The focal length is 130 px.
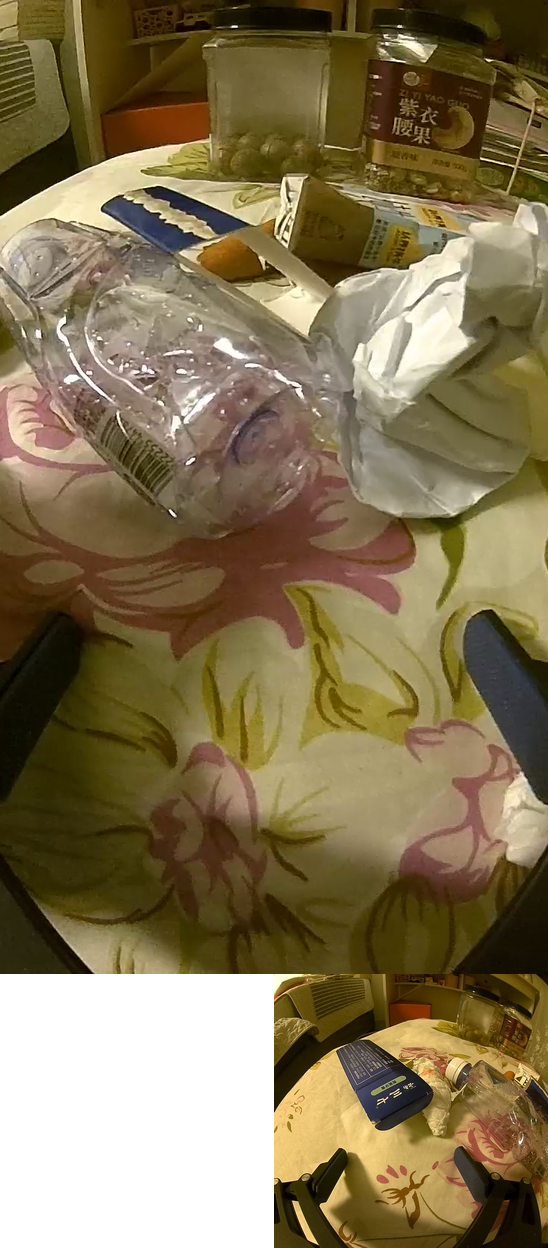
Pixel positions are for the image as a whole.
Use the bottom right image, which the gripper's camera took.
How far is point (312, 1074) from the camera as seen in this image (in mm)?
178

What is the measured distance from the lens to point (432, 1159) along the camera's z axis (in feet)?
0.354

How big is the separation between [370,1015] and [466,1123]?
1.078m

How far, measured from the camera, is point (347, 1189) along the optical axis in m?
0.085

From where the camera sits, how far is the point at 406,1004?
598mm

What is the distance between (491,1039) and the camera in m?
0.305

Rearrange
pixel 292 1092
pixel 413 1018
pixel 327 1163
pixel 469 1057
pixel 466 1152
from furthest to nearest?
pixel 413 1018 → pixel 469 1057 → pixel 292 1092 → pixel 466 1152 → pixel 327 1163

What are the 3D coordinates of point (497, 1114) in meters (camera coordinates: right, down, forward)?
(0.083, 0.002, 0.104)

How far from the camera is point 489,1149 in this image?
11.4cm

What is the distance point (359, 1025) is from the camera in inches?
27.92

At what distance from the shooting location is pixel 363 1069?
121 millimetres

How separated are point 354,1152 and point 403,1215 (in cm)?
7.0

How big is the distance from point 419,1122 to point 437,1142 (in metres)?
0.027

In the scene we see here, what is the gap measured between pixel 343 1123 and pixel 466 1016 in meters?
0.365

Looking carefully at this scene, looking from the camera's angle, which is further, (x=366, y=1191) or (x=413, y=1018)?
(x=413, y=1018)

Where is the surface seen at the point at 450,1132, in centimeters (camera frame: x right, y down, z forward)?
(4.0, 2.1, 12.4)

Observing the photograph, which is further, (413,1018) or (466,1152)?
(413,1018)
